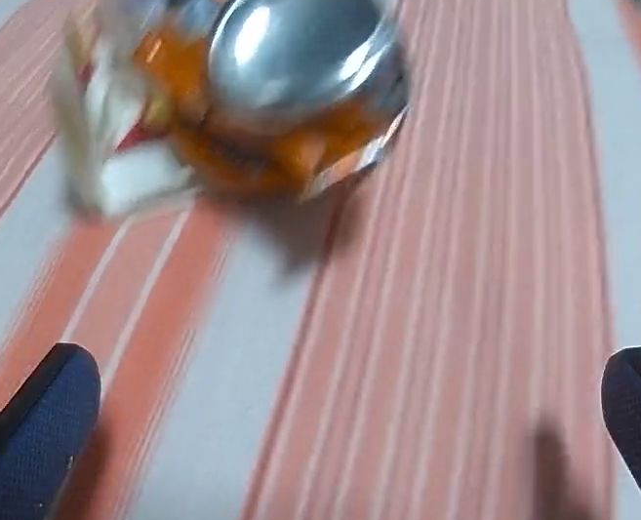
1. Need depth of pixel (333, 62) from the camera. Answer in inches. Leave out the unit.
5.6
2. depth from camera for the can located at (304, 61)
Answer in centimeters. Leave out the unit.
14.3
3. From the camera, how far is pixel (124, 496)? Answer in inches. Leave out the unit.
5.3
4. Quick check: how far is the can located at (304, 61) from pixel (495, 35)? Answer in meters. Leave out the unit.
0.134
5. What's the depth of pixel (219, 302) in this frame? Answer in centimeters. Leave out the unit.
16.9
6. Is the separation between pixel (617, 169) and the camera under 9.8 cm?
No
